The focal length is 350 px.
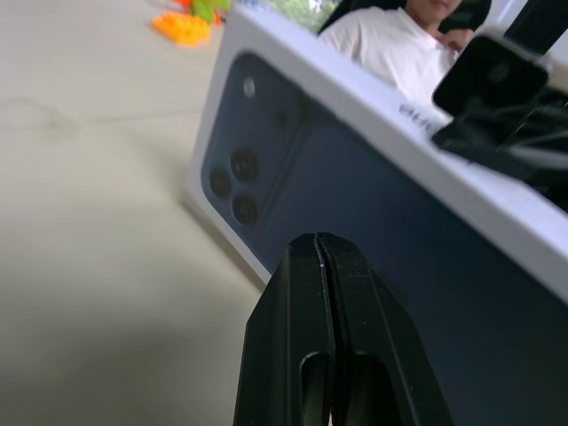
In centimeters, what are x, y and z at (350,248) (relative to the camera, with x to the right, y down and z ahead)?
(1.5, 0.8, 8.1)

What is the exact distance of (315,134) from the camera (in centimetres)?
12.7

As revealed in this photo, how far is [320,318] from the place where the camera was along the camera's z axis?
62mm

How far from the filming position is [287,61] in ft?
0.423

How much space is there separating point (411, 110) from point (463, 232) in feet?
0.161

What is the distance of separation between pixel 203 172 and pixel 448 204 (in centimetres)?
12.2

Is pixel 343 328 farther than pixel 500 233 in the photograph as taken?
No

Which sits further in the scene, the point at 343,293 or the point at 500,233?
the point at 500,233

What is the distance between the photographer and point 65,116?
0.229m

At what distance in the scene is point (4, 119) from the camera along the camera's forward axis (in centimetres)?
20.6

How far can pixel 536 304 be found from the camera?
90 millimetres

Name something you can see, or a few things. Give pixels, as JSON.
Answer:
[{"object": "lid", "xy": [373, 213]}]

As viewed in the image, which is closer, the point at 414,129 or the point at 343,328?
the point at 343,328

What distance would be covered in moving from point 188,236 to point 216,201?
24mm

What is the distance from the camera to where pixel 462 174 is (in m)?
0.098

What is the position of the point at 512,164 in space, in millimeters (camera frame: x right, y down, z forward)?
(70, -16, 105)

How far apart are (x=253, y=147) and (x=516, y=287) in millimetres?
103

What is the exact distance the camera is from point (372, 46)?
3.051ft
